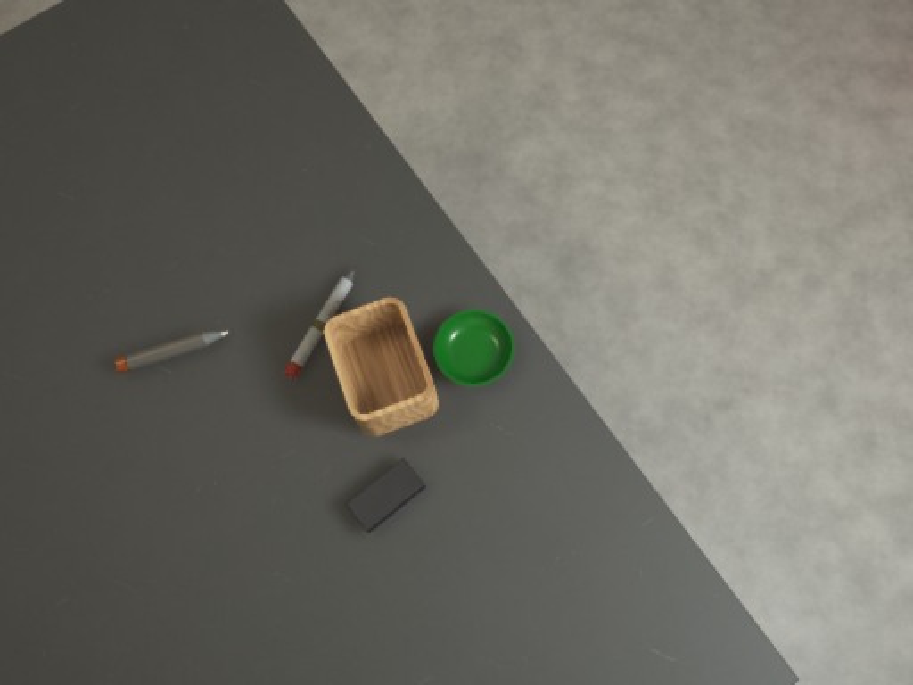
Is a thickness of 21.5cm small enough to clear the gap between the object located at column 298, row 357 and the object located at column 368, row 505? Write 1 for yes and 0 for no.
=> 0
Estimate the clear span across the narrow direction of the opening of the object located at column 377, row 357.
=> 7.0cm.
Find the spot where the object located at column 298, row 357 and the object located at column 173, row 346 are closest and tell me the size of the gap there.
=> 7.3cm.
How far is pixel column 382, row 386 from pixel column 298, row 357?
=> 8.9cm.
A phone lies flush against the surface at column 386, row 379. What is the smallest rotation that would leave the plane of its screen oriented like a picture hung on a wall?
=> 90 degrees.
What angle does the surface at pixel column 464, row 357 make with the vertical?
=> 89 degrees.
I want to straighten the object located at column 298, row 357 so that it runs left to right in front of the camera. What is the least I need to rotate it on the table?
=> 62 degrees.
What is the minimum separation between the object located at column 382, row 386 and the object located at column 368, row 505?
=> 3.3cm.
